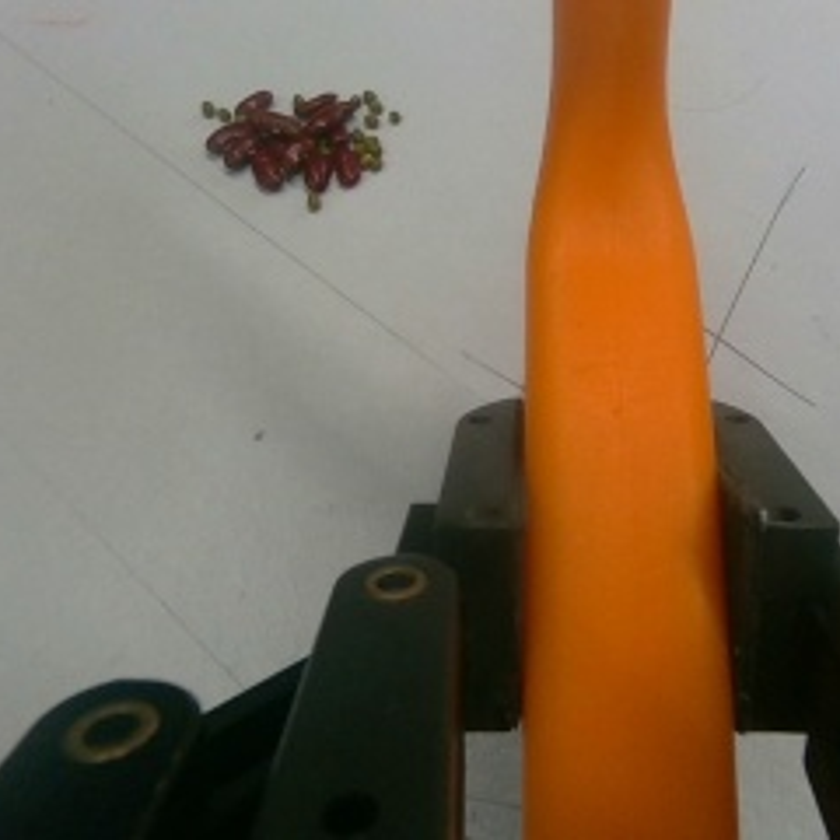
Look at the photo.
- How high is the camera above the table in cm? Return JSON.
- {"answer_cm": 18.2}
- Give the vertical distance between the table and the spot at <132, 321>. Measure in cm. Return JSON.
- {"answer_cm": 0.0}
